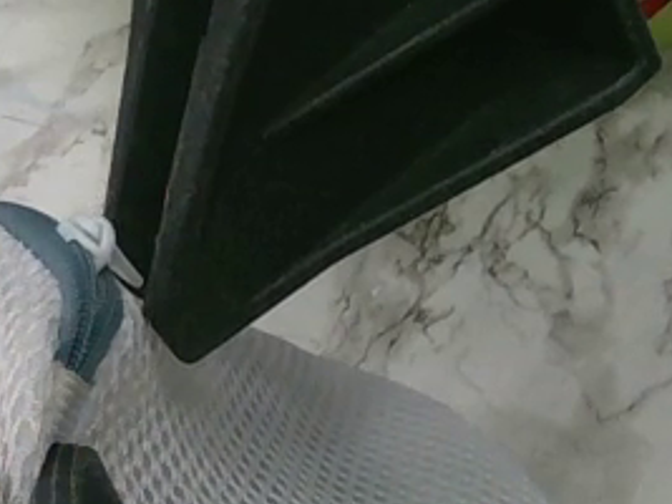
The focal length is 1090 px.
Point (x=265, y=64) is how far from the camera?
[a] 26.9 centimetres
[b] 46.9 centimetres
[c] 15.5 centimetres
[c] 15.5 centimetres
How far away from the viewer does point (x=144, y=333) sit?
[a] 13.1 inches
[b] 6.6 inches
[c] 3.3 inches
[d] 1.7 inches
[b] 6.6 inches
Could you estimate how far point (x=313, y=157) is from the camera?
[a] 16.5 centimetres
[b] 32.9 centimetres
[a] 16.5 centimetres
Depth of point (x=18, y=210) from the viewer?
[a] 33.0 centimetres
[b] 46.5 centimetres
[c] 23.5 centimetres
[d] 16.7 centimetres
[d] 16.7 centimetres
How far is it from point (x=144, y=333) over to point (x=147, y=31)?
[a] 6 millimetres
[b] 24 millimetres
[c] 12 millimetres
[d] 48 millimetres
[d] 48 millimetres
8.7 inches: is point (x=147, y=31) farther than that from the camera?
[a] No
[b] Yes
[a] No
